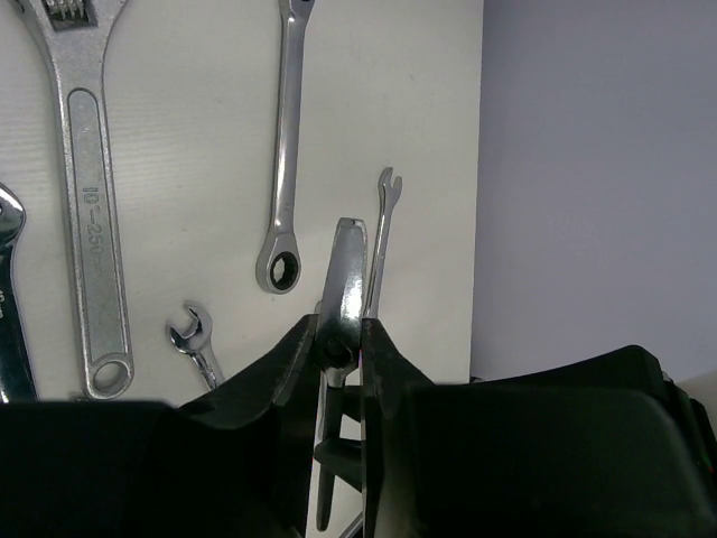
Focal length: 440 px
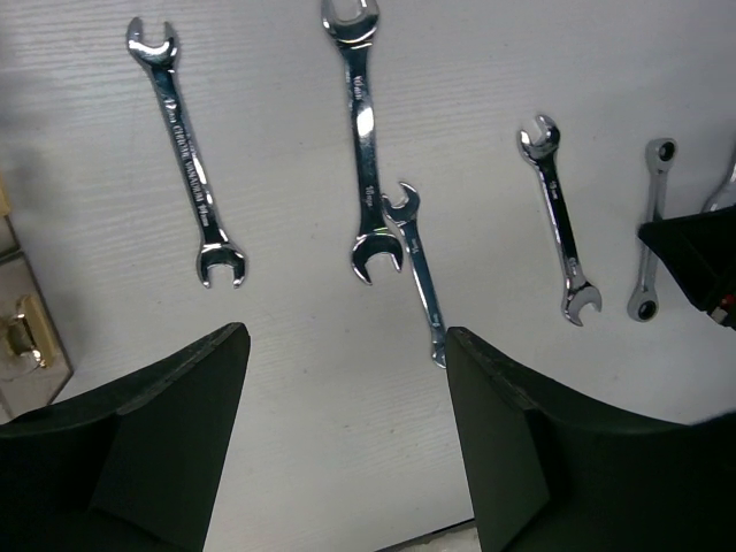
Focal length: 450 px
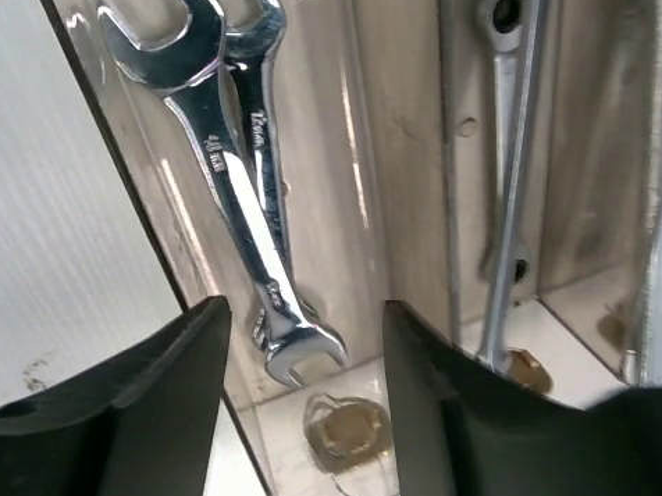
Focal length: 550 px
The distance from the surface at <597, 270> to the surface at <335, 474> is 15 cm.
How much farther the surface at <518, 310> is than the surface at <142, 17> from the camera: 13 cm.
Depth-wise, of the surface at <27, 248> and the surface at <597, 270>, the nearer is the surface at <27, 248>.
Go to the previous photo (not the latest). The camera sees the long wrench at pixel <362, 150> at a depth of 27 cm.
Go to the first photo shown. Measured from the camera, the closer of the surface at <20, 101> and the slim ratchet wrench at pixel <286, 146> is the surface at <20, 101>.
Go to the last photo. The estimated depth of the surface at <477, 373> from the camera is 9 cm.
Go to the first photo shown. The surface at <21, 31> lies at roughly 18 cm from the camera.
